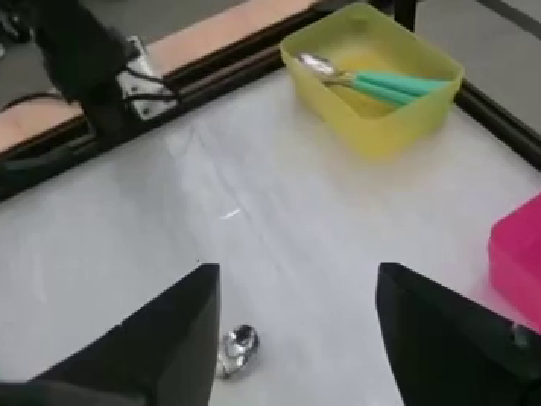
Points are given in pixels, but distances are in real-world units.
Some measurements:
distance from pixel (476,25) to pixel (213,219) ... 187.4 centimeters
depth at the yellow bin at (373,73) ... 57.2 centimeters
